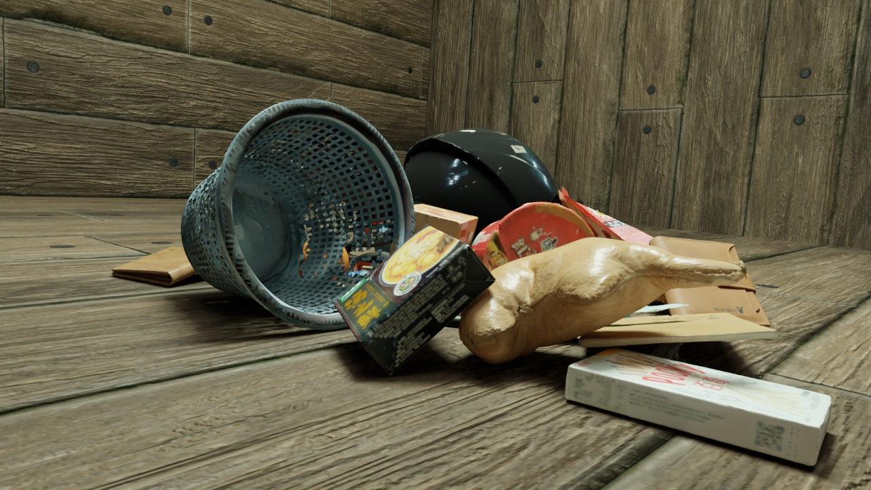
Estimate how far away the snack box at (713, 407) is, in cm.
43.3
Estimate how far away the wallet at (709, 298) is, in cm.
73.1
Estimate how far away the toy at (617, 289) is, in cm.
51.0
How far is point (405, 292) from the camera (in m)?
0.510
